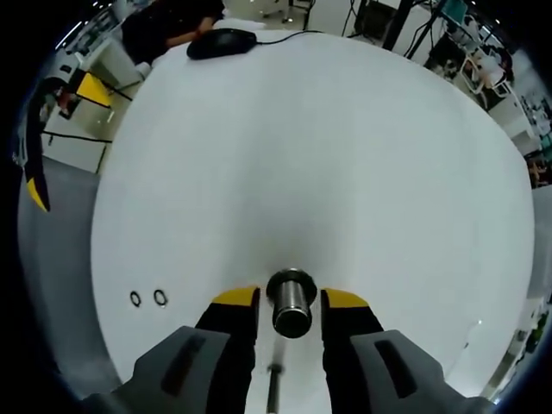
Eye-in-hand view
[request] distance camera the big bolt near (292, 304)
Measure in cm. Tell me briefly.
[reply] Around 8.5 centimetres.
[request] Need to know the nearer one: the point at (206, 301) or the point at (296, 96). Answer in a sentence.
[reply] The point at (206, 301) is in front.
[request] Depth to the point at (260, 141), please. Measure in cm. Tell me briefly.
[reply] 15.6 centimetres or so.
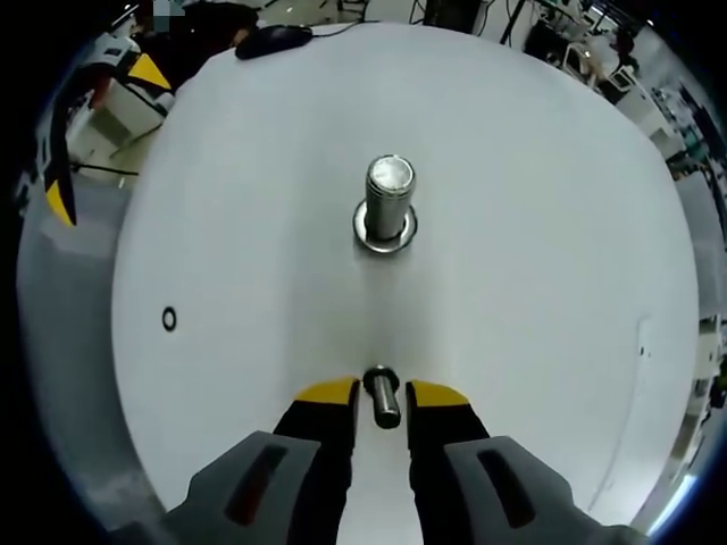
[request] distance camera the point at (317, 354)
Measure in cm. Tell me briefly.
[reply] Around 13.3 centimetres.
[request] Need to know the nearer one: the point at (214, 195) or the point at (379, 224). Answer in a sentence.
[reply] The point at (379, 224) is in front.
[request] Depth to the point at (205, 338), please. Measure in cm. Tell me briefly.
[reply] 13.3 centimetres or so.
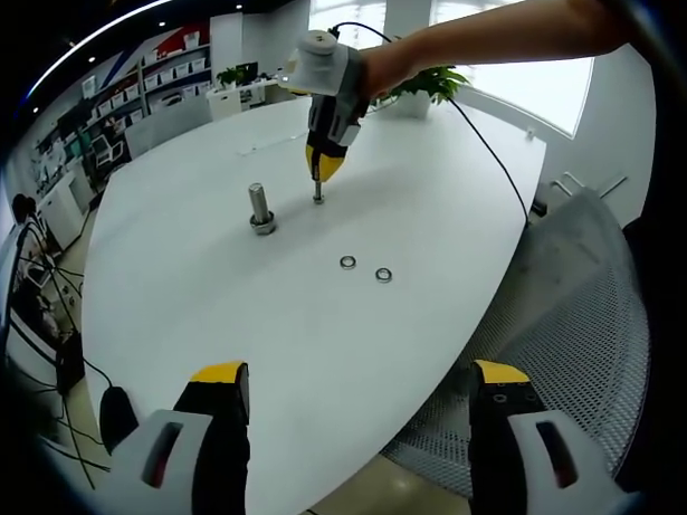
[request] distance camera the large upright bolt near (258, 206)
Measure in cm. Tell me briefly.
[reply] Around 27.4 centimetres.
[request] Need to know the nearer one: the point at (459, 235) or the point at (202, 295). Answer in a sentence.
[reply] The point at (202, 295) is in front.
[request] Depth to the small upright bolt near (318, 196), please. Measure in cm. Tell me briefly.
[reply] 34.2 centimetres or so.
